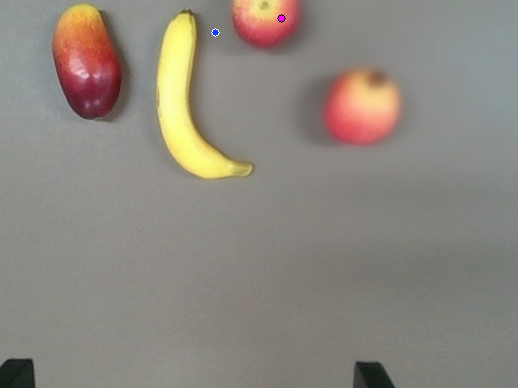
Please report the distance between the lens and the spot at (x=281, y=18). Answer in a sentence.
The spot at (x=281, y=18) sits about 53.9 cm away.

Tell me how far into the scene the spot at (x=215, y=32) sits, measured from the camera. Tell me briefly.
Somewhere near 60.2 cm.

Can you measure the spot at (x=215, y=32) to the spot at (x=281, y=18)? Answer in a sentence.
My estimate is 9.5 cm.

